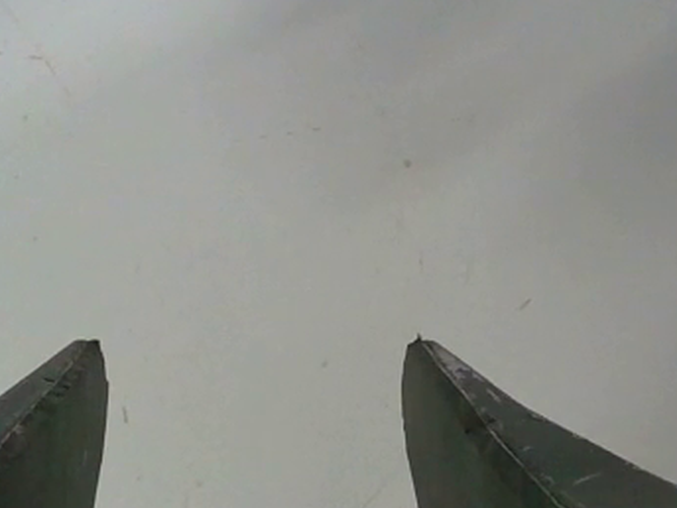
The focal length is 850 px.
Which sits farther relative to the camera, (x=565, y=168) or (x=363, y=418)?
(x=565, y=168)

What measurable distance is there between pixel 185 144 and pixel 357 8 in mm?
140

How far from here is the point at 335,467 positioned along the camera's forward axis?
439 mm

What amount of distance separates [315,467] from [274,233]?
125 millimetres

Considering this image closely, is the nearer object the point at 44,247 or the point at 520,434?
the point at 520,434

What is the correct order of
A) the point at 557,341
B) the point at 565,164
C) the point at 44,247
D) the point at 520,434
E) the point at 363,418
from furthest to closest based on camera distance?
the point at 565,164
the point at 557,341
the point at 363,418
the point at 44,247
the point at 520,434

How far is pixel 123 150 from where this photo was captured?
0.44 m

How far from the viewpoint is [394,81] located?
1.661 feet

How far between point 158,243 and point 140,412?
87 millimetres

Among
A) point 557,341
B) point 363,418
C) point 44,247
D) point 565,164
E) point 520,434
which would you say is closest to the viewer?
point 520,434

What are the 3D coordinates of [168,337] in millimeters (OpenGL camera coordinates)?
(-87, -43, -425)

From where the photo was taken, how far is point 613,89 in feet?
1.84

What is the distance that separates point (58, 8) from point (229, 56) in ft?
0.32

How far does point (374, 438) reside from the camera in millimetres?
450

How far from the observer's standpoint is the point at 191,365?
42.6cm

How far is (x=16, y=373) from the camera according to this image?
0.40 meters

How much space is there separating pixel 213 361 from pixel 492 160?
0.21m

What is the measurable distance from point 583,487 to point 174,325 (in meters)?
0.36

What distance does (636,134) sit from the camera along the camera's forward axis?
557 millimetres

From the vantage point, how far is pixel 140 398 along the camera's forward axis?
16.28 inches

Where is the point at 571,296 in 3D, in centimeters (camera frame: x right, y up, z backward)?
(13.5, -2.5, -51.2)

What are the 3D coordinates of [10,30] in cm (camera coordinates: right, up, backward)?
(-17.4, 11.8, -43.4)

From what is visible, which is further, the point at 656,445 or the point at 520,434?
the point at 656,445
